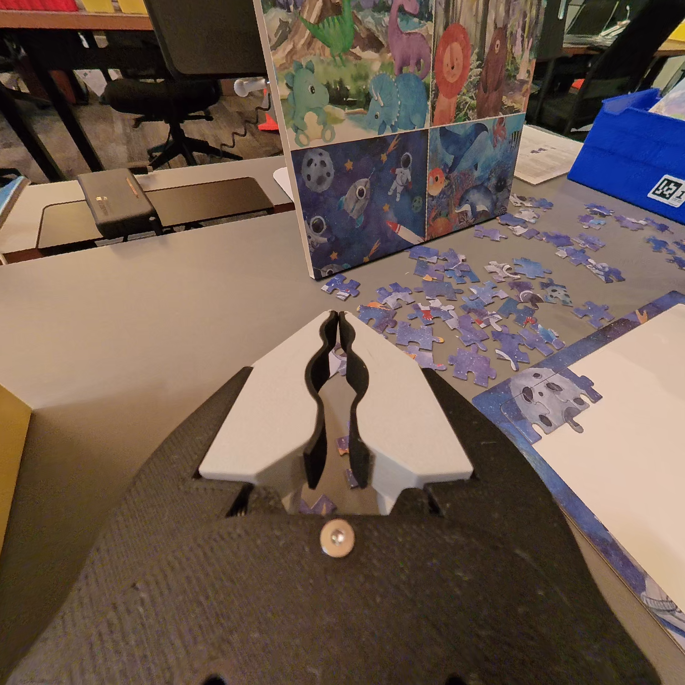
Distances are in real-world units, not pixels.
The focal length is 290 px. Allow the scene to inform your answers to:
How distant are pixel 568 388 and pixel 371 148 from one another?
26.4 cm

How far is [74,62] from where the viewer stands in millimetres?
1035

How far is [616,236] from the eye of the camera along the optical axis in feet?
1.247

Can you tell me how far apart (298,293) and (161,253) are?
0.158 meters

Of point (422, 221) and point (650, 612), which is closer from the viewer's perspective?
point (650, 612)

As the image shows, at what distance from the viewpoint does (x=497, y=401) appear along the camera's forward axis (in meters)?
0.218

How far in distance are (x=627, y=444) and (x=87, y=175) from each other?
60.4 cm

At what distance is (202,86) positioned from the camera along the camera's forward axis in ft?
5.169

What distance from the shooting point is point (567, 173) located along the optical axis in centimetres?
48.7

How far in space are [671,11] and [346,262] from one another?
7.861ft

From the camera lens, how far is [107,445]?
0.183 m

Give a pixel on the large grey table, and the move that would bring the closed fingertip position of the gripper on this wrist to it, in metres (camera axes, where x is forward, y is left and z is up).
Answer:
(130,333), offset (0.085, 0.176, -0.007)

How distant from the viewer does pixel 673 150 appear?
38.2 cm

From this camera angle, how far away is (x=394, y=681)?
3.7cm

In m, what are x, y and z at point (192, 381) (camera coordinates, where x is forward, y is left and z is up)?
(0.214, 0.112, -0.029)

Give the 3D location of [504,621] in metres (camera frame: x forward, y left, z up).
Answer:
(0.041, -0.023, -0.040)

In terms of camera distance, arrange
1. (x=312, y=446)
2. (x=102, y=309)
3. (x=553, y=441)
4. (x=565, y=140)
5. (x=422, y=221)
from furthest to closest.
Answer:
(x=565, y=140), (x=422, y=221), (x=102, y=309), (x=553, y=441), (x=312, y=446)

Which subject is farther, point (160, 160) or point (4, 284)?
point (160, 160)
